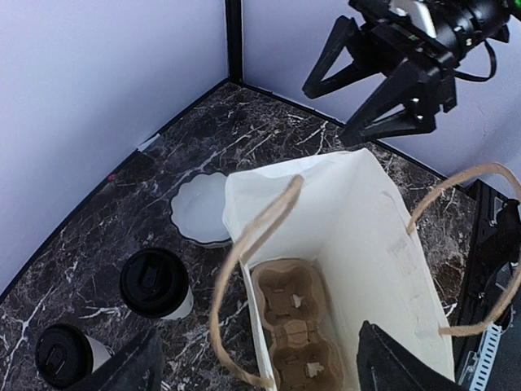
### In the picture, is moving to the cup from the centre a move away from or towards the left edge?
Towards

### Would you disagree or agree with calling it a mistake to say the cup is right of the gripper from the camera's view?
Agree

